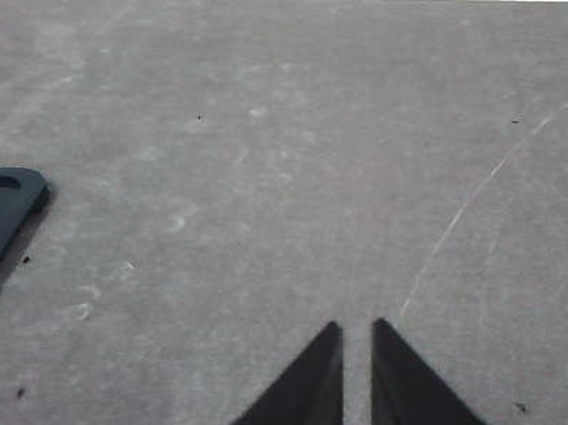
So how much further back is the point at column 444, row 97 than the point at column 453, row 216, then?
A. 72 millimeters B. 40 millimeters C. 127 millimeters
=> C.
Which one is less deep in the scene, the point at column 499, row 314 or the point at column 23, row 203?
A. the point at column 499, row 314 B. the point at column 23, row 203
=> A.
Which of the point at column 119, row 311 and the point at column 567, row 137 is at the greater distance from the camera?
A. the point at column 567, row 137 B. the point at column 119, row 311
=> A.
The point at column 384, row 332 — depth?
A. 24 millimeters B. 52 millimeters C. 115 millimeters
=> C.
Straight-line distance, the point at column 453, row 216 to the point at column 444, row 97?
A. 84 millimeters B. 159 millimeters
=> B.
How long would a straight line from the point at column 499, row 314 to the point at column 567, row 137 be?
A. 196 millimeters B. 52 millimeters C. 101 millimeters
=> A.
